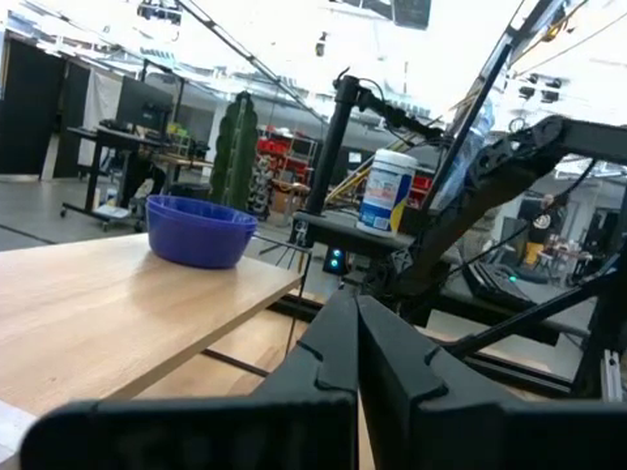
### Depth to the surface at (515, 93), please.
Roughly 3608 mm.

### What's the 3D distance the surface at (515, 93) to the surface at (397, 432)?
Roughly 4133 mm.

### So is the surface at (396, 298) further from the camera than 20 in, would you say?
Yes.

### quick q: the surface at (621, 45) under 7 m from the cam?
Yes.

